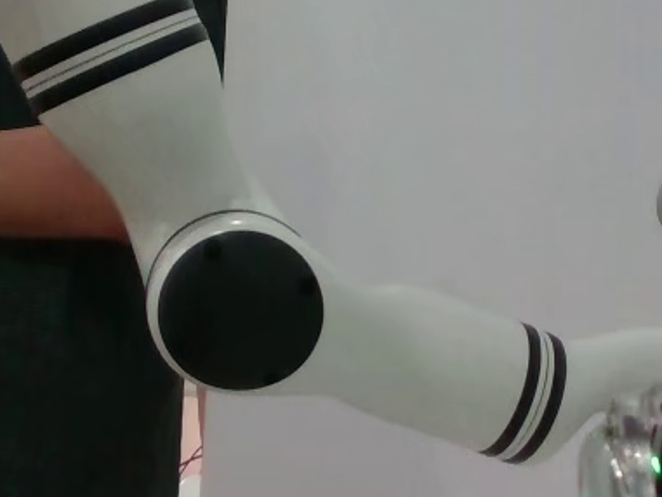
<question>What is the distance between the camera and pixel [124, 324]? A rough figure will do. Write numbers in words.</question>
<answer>Eighty-eight centimetres</answer>
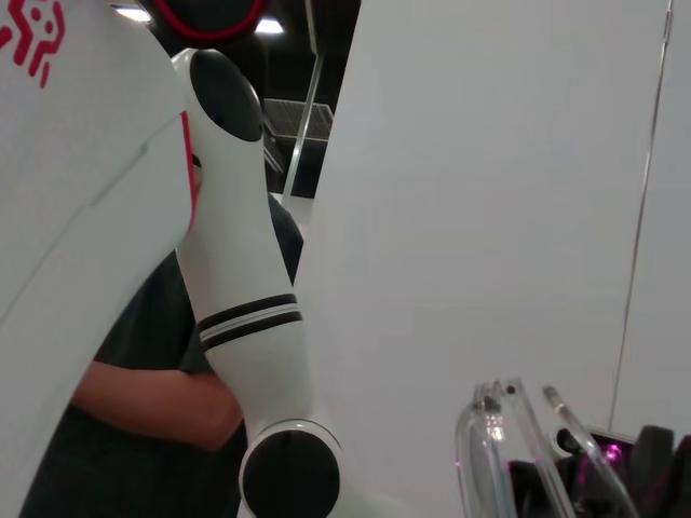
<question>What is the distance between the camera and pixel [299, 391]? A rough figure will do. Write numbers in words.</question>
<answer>Forty-two centimetres</answer>
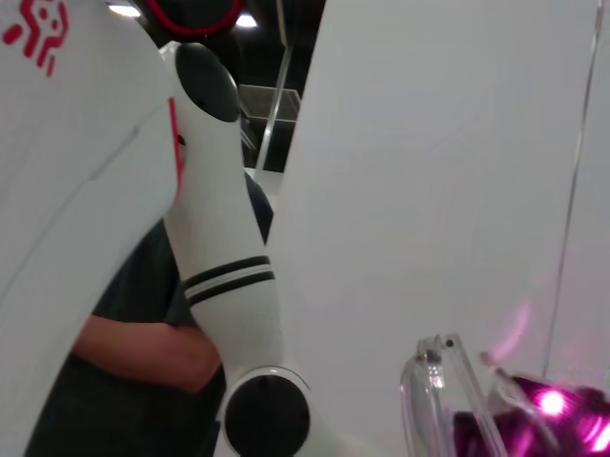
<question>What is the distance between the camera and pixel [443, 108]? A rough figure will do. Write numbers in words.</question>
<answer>Eighty-two centimetres</answer>
